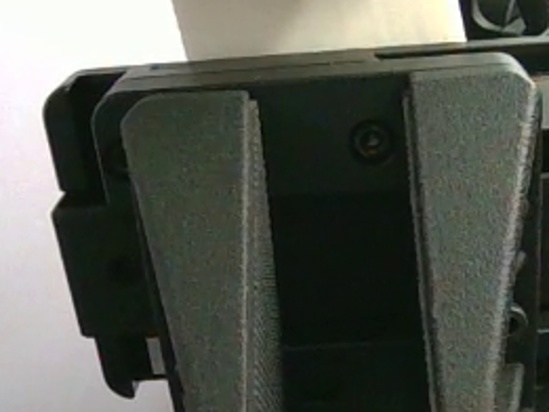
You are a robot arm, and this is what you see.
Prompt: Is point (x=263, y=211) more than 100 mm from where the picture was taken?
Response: yep

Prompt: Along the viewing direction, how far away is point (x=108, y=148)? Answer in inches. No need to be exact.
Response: 6 in

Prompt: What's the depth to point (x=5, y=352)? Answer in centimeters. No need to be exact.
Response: 78 cm

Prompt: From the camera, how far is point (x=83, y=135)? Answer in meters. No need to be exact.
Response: 0.16 m

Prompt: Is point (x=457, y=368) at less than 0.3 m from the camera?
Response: yep

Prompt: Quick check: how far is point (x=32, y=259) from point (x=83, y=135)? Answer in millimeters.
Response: 631 mm

